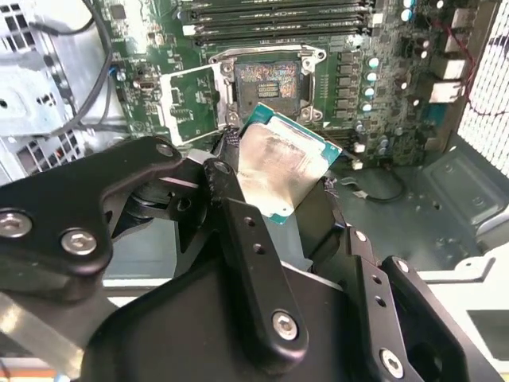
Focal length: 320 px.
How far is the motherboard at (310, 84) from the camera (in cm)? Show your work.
True span ≈ 30.3 cm
Endpoints: (116, 84), (463, 84)
Span in pixels = 463 - 116 = 347 px
Depth = focal length · true span / span in pixels = 320 · 30.3 / 347 = 27.9 cm
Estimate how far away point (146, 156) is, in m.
0.095
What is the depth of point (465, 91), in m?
0.257
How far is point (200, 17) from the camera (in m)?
0.255
